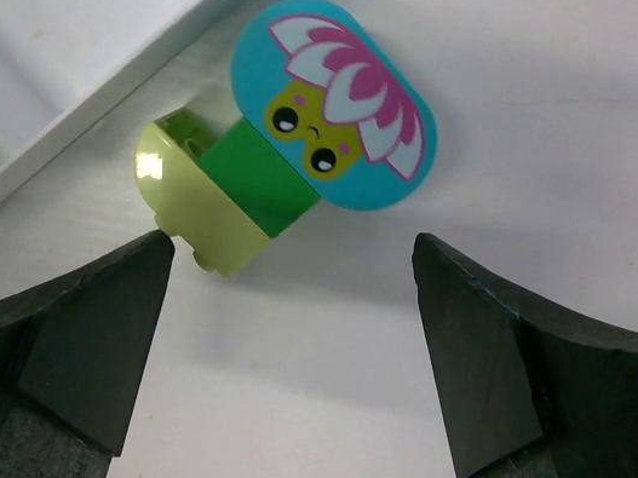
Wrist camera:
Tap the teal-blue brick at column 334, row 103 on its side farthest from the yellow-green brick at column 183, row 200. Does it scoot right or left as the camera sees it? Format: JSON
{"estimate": "left"}

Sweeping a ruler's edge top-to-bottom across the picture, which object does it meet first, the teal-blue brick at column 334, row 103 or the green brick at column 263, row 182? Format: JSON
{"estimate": "the teal-blue brick"}

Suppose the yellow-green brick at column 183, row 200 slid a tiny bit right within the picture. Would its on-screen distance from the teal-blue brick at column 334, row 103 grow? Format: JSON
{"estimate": "no"}

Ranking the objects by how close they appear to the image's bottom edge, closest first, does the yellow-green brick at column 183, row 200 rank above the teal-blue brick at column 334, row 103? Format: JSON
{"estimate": "yes"}

